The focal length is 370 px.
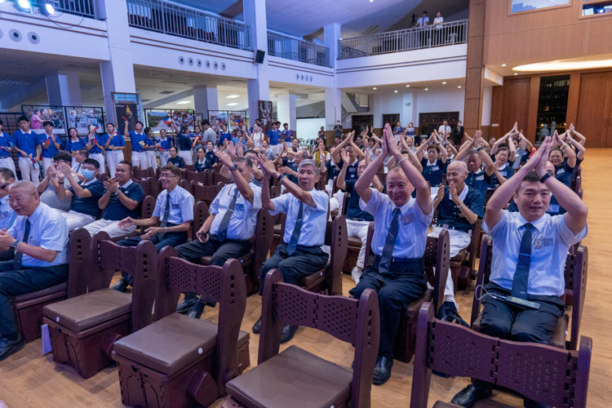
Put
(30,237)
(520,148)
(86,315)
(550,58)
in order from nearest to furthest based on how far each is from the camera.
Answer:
(86,315) < (30,237) < (520,148) < (550,58)

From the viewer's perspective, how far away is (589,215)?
5.36 m

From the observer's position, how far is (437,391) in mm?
2053

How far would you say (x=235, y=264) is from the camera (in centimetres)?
192

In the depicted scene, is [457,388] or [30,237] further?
[30,237]

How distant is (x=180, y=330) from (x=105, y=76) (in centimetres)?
850

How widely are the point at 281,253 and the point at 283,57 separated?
12902 mm

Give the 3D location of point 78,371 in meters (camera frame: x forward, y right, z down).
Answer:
(2.26, -1.39, 1.03)

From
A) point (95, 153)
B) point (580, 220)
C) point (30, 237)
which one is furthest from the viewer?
point (95, 153)

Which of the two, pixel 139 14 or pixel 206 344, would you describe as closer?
pixel 206 344

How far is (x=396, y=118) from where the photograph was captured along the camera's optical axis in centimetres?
1791

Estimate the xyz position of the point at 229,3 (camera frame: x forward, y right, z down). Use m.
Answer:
(13.16, -2.73, -7.16)

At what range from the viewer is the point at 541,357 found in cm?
119

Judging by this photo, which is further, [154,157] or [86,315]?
[154,157]

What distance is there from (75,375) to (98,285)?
618 mm

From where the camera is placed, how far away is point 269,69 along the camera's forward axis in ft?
42.0

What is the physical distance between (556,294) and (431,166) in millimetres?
3596

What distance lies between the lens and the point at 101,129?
952 centimetres

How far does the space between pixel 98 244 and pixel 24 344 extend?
86cm

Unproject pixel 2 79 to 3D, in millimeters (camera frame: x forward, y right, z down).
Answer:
(11523, -9510, -3893)

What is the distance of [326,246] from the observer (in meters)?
3.08

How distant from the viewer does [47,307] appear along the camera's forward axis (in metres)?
2.31

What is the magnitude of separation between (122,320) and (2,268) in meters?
1.25
